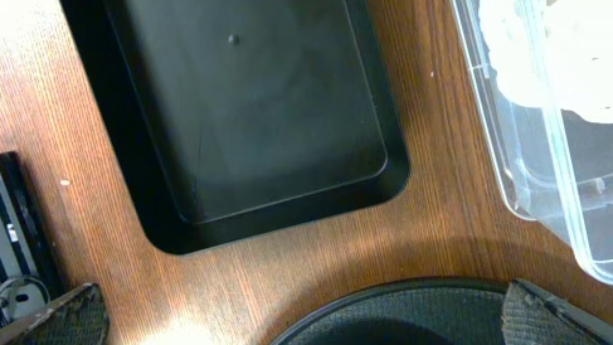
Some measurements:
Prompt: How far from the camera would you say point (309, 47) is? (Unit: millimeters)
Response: 291

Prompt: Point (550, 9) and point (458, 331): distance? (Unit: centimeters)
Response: 23.9

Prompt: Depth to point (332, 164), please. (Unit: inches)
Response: 12.1

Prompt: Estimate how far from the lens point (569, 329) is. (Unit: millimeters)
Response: 73

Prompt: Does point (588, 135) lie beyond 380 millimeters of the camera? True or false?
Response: False

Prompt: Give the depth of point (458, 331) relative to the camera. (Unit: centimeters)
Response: 32.3

